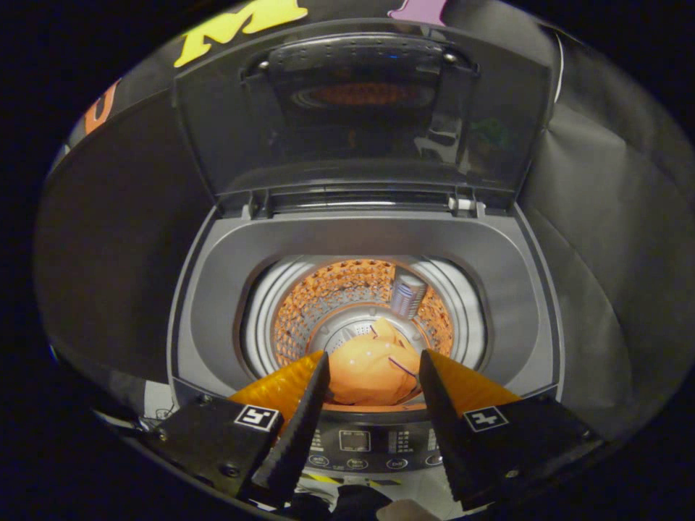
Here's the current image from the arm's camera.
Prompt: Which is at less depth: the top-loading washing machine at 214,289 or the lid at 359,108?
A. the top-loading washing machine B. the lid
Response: B

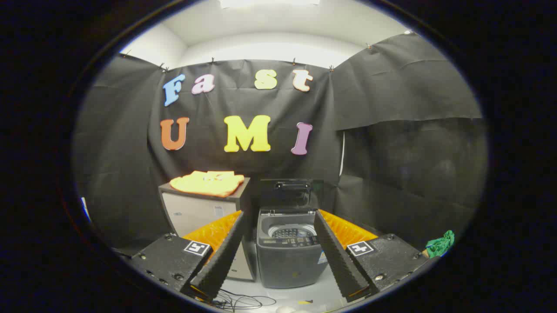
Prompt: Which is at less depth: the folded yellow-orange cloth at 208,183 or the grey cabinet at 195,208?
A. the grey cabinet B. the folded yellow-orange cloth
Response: A

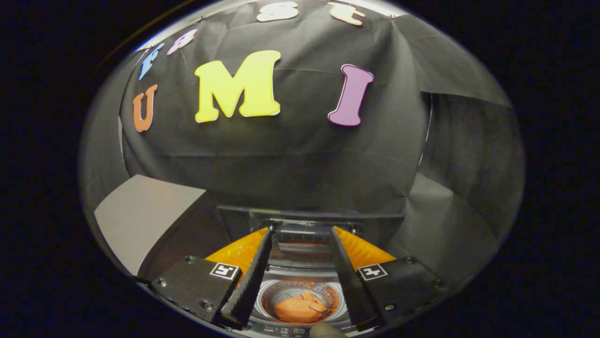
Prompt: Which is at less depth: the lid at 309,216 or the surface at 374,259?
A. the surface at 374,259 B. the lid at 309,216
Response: A

